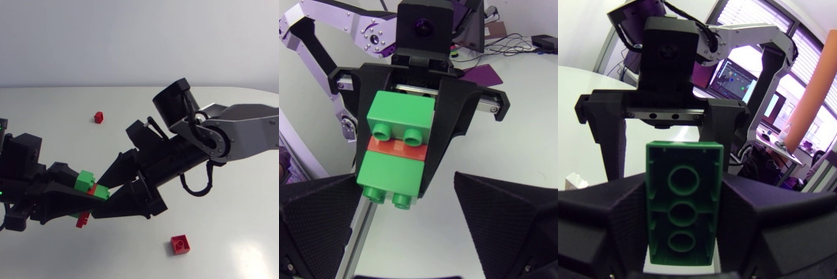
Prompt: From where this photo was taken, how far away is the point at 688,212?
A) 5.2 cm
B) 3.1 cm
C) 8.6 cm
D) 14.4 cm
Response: C

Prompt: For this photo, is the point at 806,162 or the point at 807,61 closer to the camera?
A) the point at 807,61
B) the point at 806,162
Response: A

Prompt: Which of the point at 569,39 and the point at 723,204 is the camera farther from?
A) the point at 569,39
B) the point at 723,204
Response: A

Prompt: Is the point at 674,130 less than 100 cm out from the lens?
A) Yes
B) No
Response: A

